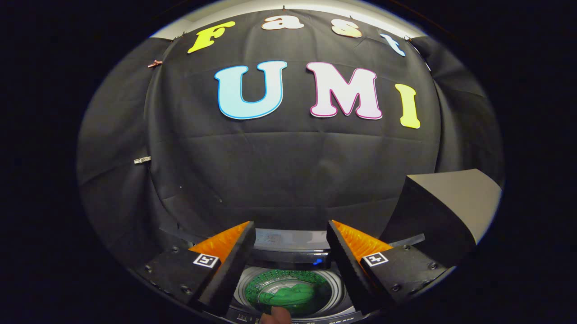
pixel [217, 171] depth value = 0.603 metres.
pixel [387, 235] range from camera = 0.255 metres.
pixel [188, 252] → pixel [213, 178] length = 0.622 metres.
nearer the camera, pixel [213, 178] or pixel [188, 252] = Pixel [188, 252].
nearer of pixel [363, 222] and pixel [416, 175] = Pixel [416, 175].
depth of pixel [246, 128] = 0.558 metres.
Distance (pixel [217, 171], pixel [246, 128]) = 0.254 metres.
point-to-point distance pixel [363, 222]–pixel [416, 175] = 0.655 metres.
